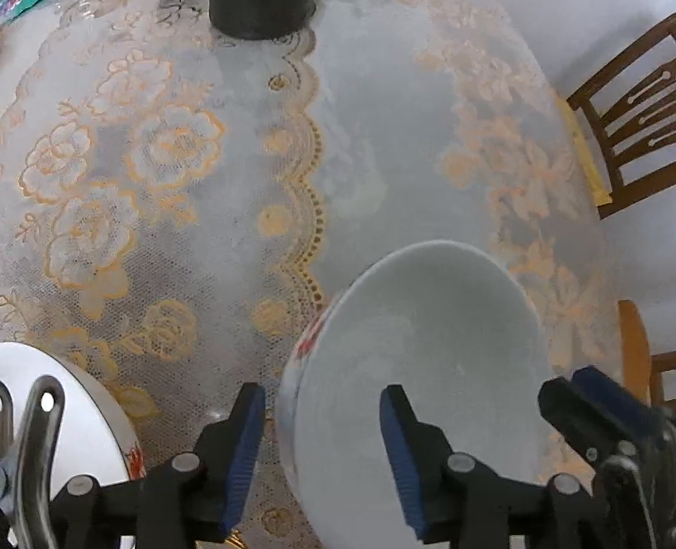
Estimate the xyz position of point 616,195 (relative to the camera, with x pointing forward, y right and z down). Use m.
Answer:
(0.664, 0.675, -0.203)

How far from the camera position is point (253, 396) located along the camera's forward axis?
0.101m

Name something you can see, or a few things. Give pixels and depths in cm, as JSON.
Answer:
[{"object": "white plate", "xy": [85, 439], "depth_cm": 10.8}]

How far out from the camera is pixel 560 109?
0.306m

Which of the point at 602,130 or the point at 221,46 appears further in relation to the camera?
the point at 602,130

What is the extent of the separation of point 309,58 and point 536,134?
21.5 cm

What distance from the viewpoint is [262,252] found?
0.207 m

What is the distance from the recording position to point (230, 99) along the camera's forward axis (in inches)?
9.25

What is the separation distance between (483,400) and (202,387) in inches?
5.70

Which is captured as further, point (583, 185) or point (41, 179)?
point (583, 185)

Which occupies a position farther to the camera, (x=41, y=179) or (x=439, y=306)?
(x=41, y=179)

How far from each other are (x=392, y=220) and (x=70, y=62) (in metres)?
0.335

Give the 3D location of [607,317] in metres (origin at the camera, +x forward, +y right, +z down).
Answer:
(0.243, 0.232, 0.032)

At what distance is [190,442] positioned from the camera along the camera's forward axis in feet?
0.560

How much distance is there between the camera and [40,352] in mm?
112

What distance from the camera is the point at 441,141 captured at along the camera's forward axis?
255 millimetres

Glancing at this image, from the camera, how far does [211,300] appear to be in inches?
7.67

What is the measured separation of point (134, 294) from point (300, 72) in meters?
0.205
